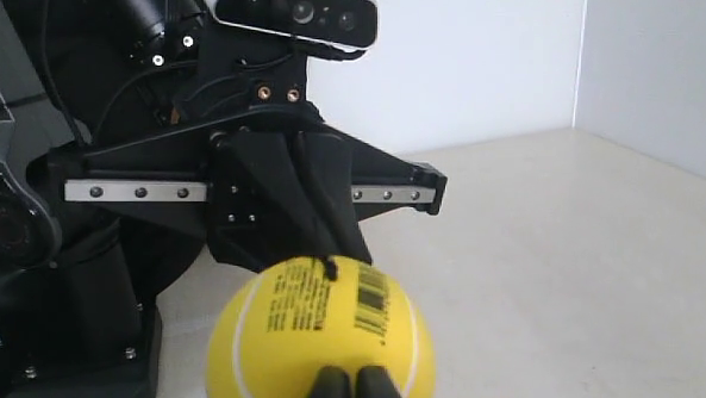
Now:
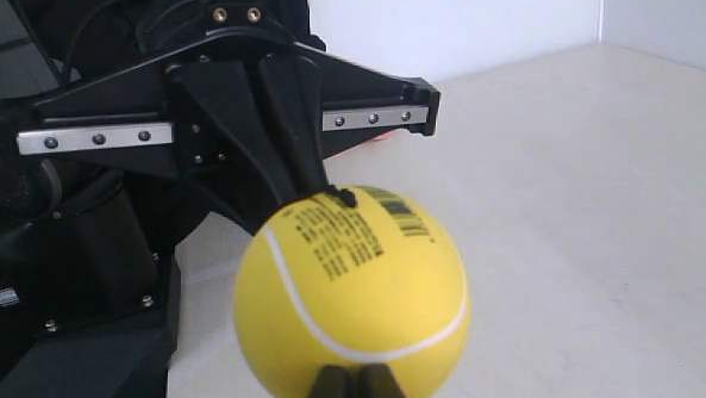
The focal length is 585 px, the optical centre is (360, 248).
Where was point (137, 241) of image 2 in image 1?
[126, 293]
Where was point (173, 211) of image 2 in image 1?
[159, 261]
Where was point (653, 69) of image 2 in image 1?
[622, 159]
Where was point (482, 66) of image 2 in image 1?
[464, 141]
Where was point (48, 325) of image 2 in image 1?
[28, 372]
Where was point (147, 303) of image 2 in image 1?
[129, 355]
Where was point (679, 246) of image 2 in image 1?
[642, 334]
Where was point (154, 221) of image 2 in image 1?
[140, 270]
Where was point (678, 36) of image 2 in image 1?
[646, 131]
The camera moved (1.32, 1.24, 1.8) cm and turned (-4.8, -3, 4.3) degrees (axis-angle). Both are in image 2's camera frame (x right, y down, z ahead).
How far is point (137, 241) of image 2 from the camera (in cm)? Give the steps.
Same point in image 1: (126, 293)
Lens distortion: small
With the camera's turn undone = (126, 293) rotated by (4.8, 3, -4.3) degrees = (164, 259)
Disparity in x = 164 - 137 = 27 px
Pixels from centre = 164 - 360 = -196 px
Depth = (focal length * move right - pixels from centre * move ahead) / disparity = (585 * 1.32 - (-196) * 1.8) / 27 = (772.2 - (-352.8)) / 27 = 1125 / 27 = 41.7 cm
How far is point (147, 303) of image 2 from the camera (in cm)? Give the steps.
Same point in image 1: (129, 355)
Lens distortion: small
With the camera's turn undone = (129, 355) rotated by (4.8, 3, -4.3) degrees = (173, 319)
Disparity in x = 173 - 147 = 26 px
Pixels from centre = 173 - 360 = -187 px
Depth = (focal length * move right - pixels from centre * move ahead) / disparity = (585 * 1.32 - (-187) * 1.8) / 26 = (772.2 - (-336.6)) / 26 = 1108.8 / 26 = 42.6 cm
